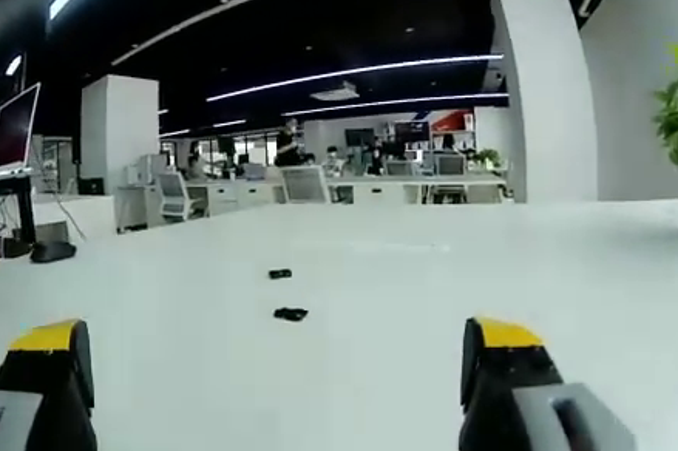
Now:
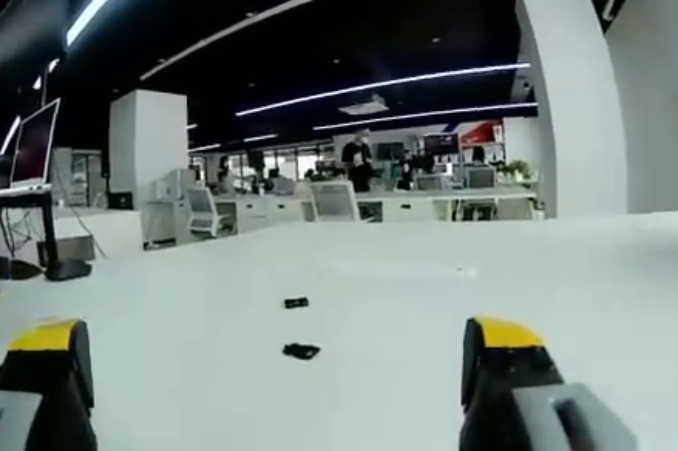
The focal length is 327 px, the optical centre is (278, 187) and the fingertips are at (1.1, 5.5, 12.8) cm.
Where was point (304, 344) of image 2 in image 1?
[293, 308]
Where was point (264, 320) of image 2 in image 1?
[250, 293]
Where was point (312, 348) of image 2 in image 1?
[300, 311]
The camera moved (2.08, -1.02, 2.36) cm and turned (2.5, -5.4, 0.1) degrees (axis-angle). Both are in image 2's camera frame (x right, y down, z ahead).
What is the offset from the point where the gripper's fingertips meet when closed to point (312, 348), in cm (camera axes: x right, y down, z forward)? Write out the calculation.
Match in image 1: (300, 311)
Lens distortion: large, but it has little effect on this depth
Without the rotation = (300, 311) rotated by (-2.5, 5.4, -0.1) degrees = (332, 329)
Parallax in x = 332 - 312 = 20 px
Pixels from centre = 332 - 278 = 54 px
Depth = (focal length · move right - pixels from centre · move ahead) / parallax = (327 · 2.08 - 54 · 2.36) / 20 = (680.16 - 127.44) / 20 = 552.72 / 20 = 27.6 cm
Right of the camera ≈ 3.2 cm
Down from the camera ≈ 15.0 cm
Offset = (right, down, depth) - fingertips = (3.2, 15.0, 27.6) - (1.1, 5.5, 12.8) = (2.1, 9.5, 14.8) cm
Between the fingers? no
